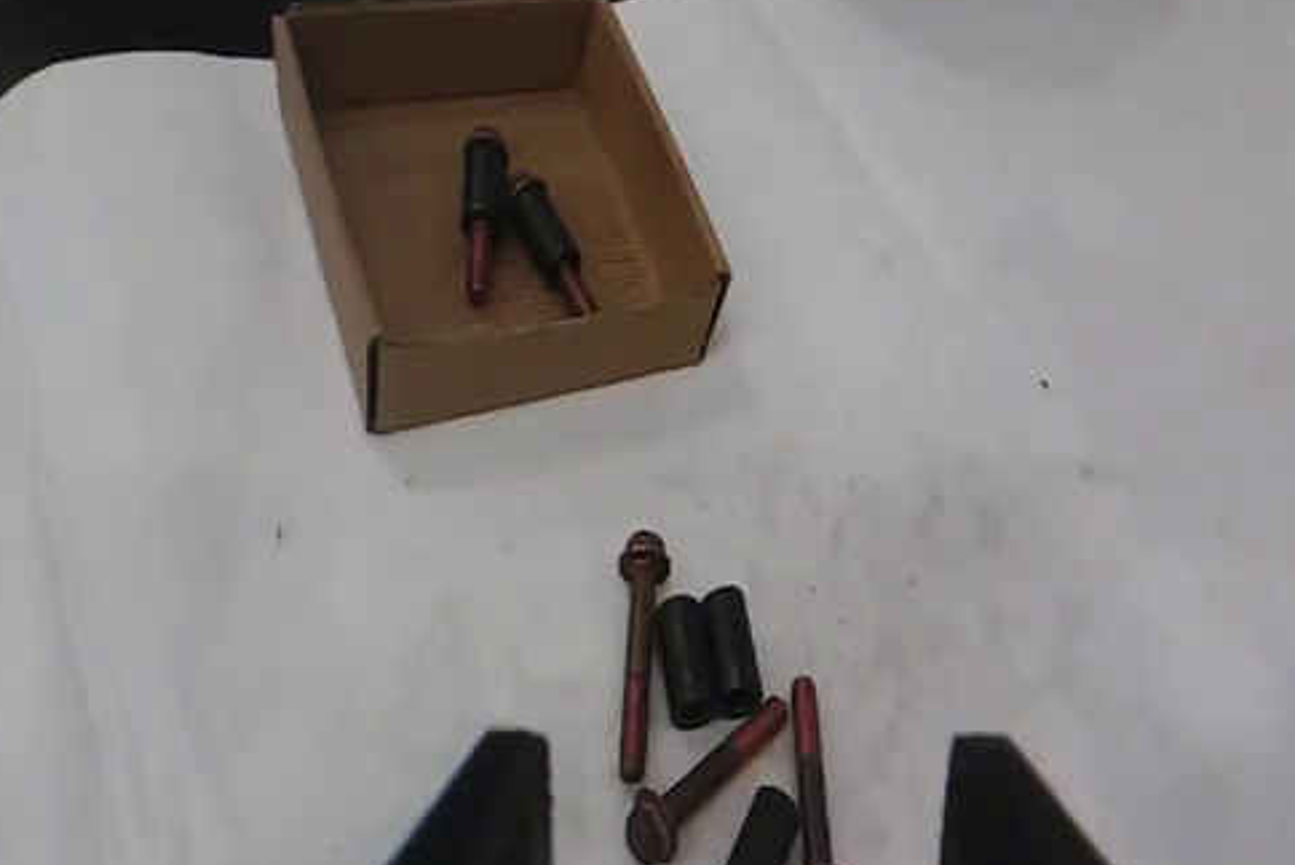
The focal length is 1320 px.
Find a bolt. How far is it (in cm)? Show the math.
Location: (643, 563)
Edges: (644, 531), (644, 761)
Span in the image = 761 − 531 = 230 px
Physical span ≈ 6.9 cm
Depth = focal length × physical span ÷ span in the image = 1320 × 6.9 ÷ 230 = 39.6 cm
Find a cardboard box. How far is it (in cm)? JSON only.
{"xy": [389, 81], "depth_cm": 49.1}
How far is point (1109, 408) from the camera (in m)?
0.489
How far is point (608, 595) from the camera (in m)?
0.407
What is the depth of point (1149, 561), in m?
0.454
